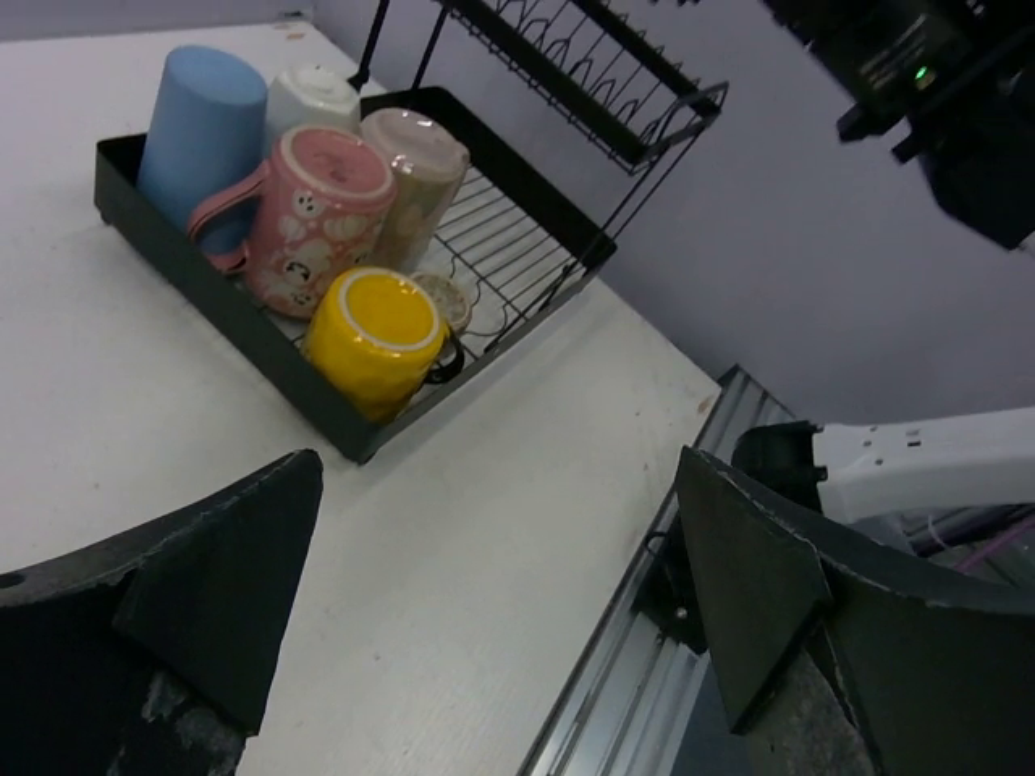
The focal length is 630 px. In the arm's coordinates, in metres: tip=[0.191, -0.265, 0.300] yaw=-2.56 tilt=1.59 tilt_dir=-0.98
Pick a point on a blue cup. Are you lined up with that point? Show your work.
Blue cup: at (202, 130)
Where the gripper would land if lowered vertically: (262, 768)
Error right in the image ≈ -0.150 m
Error up in the image ≈ 0.316 m
Image right, in the arm's axes = (cos(yaw), sin(yaw)) = (cos(-2.56), sin(-2.56)) = (-0.836, -0.549)
Image up, in the arm's axes = (-sin(yaw), cos(yaw)) = (0.549, -0.836)
Move = error right · image right + error up · image up = -0.150 · (-0.836, -0.549) + 0.316 · (0.549, -0.836) = (0.299, -0.182) m
New position = tip + move = (0.191, -0.265) + (0.299, -0.182) = (0.490, -0.447) m
Distance to move = √(0.299² + (-0.182)²) = 0.350 m
Lined up (within 0.02 m)? 0.350 ≥ 0.02, so no
